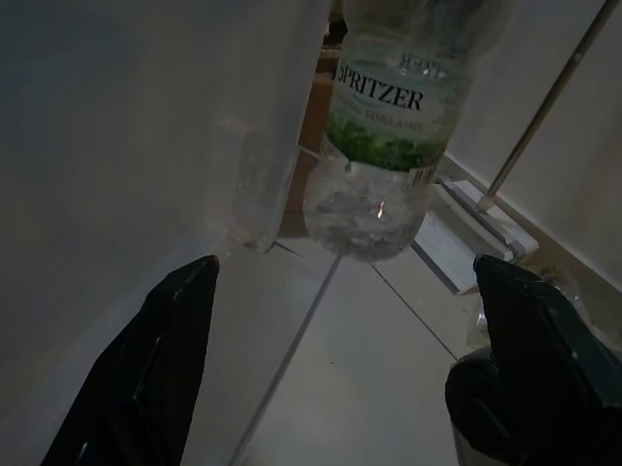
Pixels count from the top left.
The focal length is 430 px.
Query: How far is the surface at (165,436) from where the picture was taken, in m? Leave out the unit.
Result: 0.074
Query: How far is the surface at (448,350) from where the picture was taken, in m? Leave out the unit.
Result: 0.723
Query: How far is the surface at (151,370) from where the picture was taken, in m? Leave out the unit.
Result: 0.072
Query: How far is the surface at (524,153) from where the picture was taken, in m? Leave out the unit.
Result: 0.868
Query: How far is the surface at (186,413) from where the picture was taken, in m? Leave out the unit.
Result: 0.084
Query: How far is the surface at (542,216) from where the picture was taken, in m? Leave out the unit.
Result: 0.874
